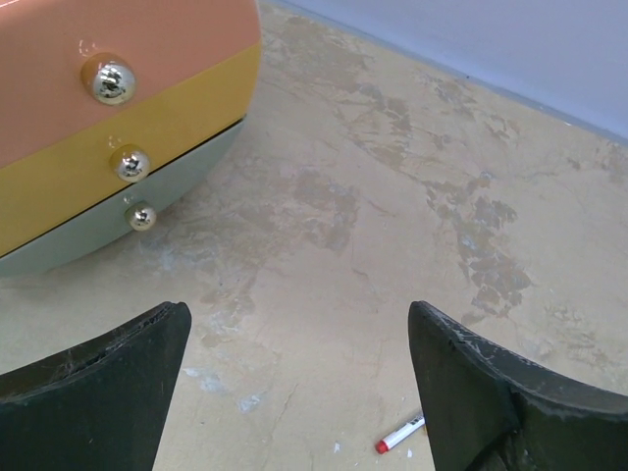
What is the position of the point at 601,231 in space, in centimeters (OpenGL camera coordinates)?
(38.3, 0.6, -55.5)

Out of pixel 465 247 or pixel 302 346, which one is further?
pixel 465 247

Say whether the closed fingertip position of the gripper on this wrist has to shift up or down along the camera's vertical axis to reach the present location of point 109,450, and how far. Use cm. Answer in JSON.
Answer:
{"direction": "down", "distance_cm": 2.2}

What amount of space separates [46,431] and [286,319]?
1.069ft

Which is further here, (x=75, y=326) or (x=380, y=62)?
(x=380, y=62)

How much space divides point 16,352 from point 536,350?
0.50 metres

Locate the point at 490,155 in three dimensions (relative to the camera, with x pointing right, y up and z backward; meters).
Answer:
(0.227, 0.103, -0.541)

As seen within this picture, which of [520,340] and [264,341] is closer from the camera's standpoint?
[264,341]

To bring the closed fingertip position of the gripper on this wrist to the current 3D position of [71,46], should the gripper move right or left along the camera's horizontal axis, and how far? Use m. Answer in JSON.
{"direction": "left", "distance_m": 0.094}

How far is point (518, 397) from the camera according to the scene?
0.226ft

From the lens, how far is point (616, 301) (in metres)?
0.52

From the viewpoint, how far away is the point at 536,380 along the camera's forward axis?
0.260 ft

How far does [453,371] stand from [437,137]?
46.9 centimetres

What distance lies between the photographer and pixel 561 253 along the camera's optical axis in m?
0.52

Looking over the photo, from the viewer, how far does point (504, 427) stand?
0.07 meters

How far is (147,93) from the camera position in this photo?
0.23 metres

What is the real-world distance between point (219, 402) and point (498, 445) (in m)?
0.32

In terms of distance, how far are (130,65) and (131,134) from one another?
51 millimetres

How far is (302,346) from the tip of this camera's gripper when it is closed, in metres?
0.25

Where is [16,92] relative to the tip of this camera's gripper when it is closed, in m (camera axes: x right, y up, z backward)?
(-0.117, 0.084, -0.026)

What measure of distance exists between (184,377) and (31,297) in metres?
0.14

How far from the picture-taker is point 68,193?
0.819 ft

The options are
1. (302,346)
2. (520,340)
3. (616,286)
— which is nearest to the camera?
(302,346)

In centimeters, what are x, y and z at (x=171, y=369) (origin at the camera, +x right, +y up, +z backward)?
(-4.5, -4.2, -13.2)

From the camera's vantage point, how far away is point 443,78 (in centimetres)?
56.5

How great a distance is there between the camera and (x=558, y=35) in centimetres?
52.9

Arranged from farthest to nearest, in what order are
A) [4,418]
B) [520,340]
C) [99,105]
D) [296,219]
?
[520,340] > [296,219] > [99,105] > [4,418]
